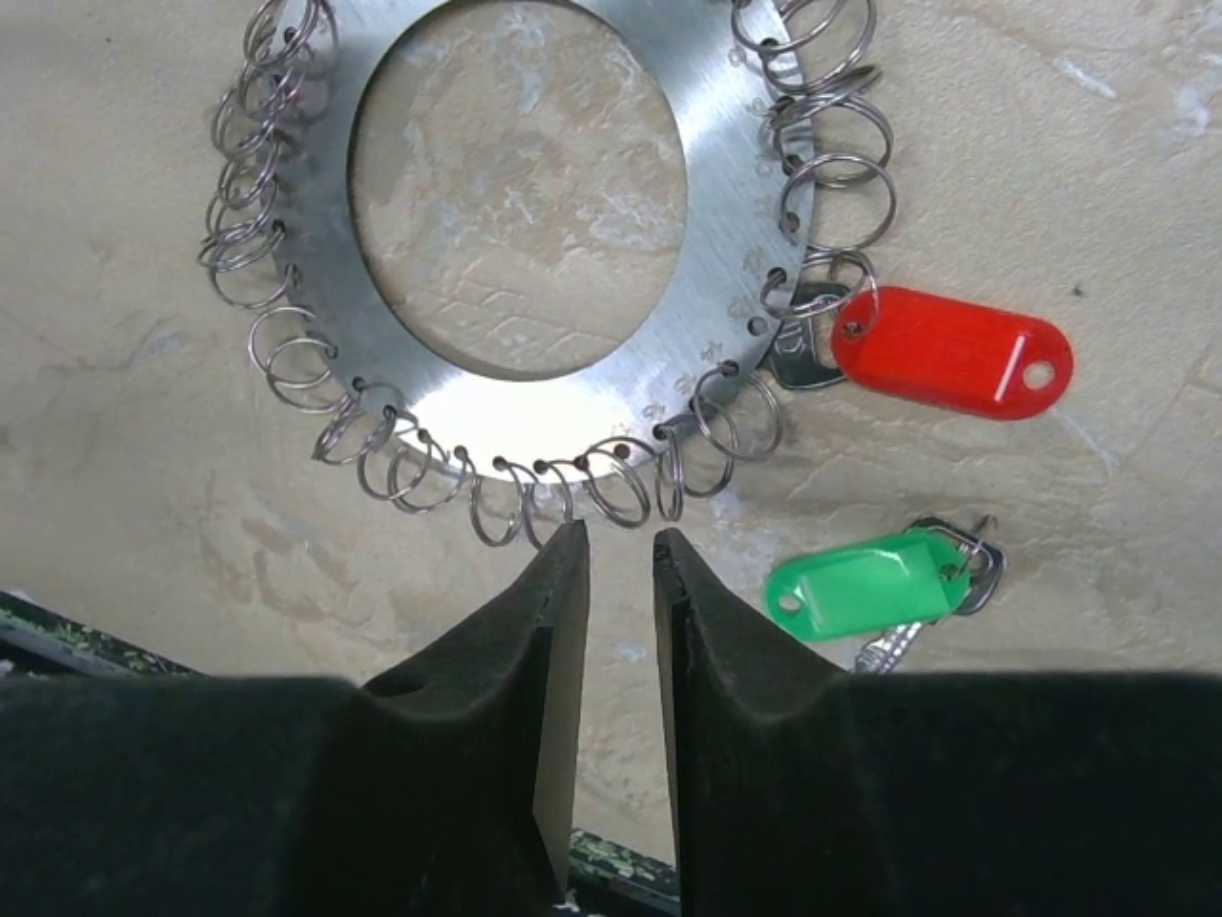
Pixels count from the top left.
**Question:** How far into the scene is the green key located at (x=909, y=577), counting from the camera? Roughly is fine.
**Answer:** about 7 inches

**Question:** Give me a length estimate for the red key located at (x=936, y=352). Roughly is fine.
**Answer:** about 2 inches

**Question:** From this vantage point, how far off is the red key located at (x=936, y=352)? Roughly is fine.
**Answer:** about 6 inches

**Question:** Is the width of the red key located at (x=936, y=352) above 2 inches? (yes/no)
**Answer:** no

